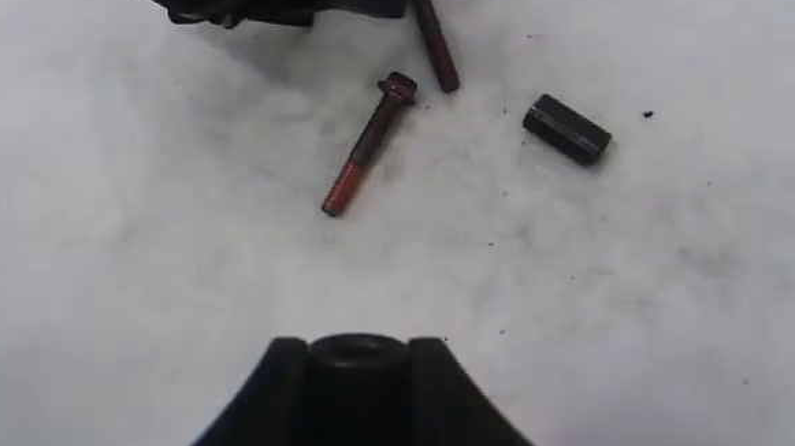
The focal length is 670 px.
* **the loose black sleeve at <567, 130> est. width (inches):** 0.7
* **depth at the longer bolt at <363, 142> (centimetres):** 31.0
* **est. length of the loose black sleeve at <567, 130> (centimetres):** 3.6
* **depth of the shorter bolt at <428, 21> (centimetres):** 31.9
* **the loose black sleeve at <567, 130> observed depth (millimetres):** 285
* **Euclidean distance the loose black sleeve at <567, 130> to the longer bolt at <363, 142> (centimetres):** 9.0
